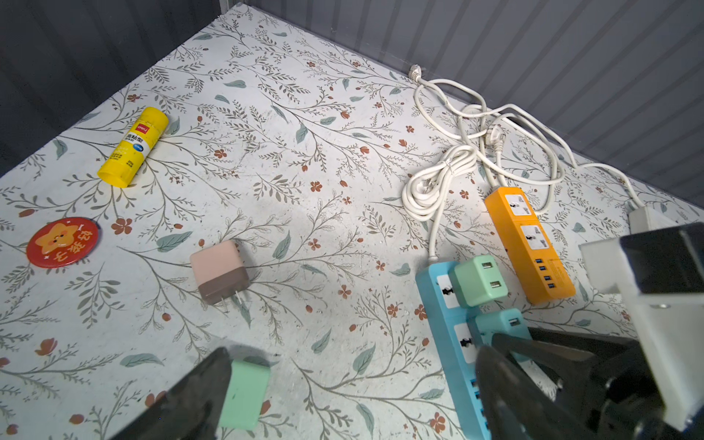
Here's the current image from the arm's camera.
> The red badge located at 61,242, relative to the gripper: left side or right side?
Left.
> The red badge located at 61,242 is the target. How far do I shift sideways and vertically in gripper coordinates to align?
Left by 26.7 cm; down by 3.2 cm.
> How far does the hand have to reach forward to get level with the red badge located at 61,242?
Around 13.7 cm.
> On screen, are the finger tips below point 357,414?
No.
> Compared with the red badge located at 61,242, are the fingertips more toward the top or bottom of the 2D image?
Bottom.
